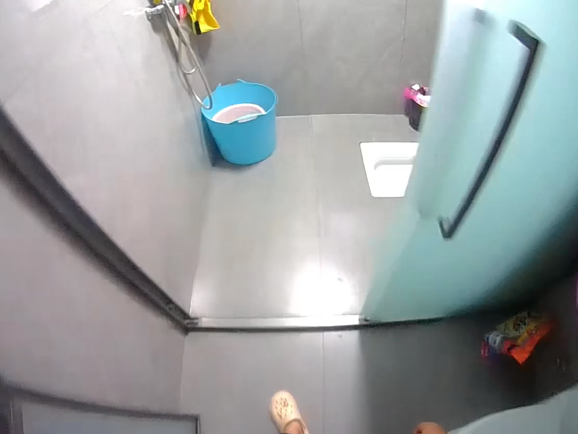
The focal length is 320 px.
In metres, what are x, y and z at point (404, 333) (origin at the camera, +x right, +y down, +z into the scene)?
(0.496, 0.477, 1.224)

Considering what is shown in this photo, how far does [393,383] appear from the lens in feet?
3.63

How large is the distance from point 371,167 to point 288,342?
1.06 metres

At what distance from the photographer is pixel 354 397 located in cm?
109.6

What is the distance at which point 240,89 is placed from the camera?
168.4 cm

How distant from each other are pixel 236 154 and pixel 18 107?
52.36 inches

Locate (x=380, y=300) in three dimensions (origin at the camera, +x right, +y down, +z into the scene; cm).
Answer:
(30.7, 27.1, 101.6)

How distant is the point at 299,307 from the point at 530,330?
3.210ft

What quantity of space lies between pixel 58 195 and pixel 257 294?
0.95 m

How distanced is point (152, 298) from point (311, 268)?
0.72 meters

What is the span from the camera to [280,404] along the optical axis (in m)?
1.03

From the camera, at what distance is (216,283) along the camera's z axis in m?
1.39

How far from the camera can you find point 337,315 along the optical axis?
129.6 cm

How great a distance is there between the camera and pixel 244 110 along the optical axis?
1.65m

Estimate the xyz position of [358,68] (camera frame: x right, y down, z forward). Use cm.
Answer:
(43.8, -92.0, 180.6)

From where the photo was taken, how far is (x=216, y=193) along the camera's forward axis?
169.1 centimetres

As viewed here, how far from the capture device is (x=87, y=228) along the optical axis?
664mm

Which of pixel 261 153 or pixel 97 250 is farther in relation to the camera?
pixel 261 153

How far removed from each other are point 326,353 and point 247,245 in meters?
0.60
